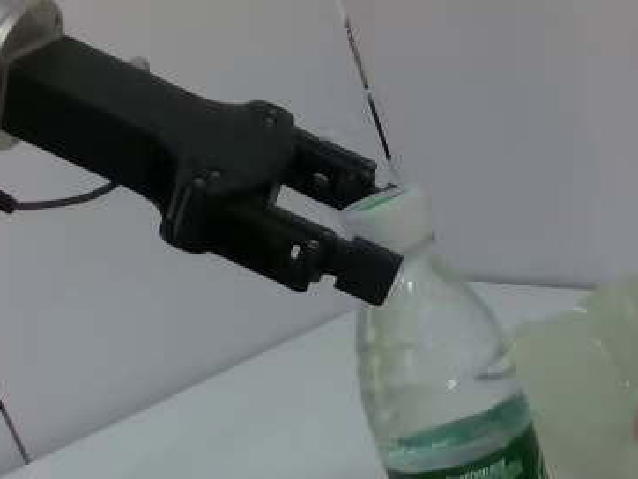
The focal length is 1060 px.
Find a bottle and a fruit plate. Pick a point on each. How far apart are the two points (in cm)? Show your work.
Bottle: pixel (443, 395), depth ≈ 38.4 cm
Fruit plate: pixel (591, 360), depth ≈ 57.8 cm
Offset across the image ≈ 10.2 cm
Depth offset = 57.8 − 38.4 = 19.4 cm
Total distance = √(offset across the image² + depth offset²) = √(10.2² + 19.4²) = 21.9 cm
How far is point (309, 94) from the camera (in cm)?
93.9
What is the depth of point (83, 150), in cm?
35.9
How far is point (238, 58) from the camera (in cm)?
90.9
